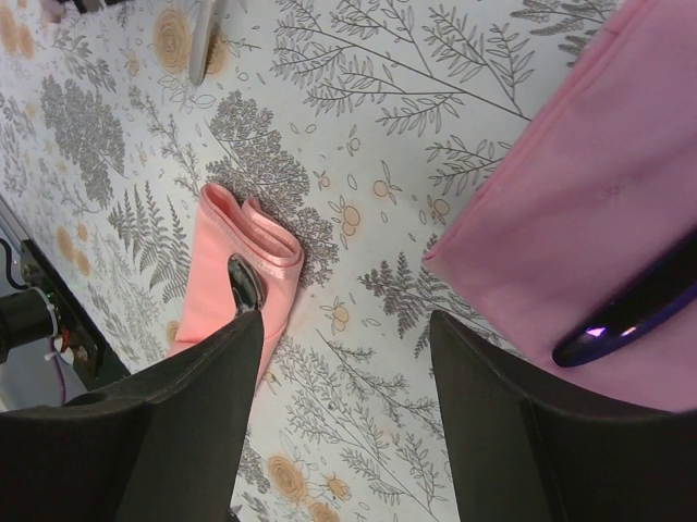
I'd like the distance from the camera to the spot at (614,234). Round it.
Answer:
Close to 15 centimeters.
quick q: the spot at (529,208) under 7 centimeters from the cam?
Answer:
no
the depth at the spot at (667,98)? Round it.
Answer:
About 13 centimeters.
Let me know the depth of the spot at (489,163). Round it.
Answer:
The depth is 18 centimeters.
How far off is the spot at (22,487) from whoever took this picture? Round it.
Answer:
About 5 centimeters from the camera.
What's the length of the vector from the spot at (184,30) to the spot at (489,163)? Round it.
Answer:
Close to 22 centimeters.
